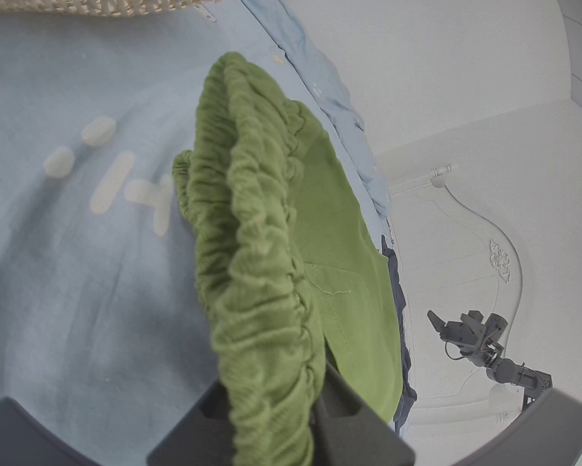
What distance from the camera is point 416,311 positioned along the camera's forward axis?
831 millimetres

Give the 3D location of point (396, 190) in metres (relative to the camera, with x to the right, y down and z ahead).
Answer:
(0.730, -0.298, 1.269)

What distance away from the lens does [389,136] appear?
1.525 m

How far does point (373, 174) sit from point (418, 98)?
1.210 metres

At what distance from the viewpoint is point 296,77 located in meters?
0.372

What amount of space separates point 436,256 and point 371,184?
58.8cm

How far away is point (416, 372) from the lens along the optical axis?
677 millimetres

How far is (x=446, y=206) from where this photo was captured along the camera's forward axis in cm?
99.2

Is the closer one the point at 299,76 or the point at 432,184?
the point at 299,76

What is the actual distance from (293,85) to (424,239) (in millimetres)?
1044

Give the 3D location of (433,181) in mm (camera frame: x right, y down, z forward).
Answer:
(938, -341, 1126)

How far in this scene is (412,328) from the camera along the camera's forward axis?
79.8cm

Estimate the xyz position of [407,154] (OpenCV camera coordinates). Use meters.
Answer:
(0.980, -0.659, 1.464)

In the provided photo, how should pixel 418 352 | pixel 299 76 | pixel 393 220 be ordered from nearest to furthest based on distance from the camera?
pixel 299 76
pixel 418 352
pixel 393 220

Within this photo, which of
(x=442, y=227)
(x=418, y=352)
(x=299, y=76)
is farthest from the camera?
(x=442, y=227)

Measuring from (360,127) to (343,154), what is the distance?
0.292 meters

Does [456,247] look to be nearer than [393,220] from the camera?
Yes

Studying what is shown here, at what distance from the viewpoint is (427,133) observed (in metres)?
1.431

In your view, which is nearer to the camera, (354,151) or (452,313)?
(354,151)

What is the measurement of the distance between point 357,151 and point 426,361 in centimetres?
92.2

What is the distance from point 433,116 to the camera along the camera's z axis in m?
1.299

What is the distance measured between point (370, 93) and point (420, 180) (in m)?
0.740

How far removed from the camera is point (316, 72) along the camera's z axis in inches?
16.93
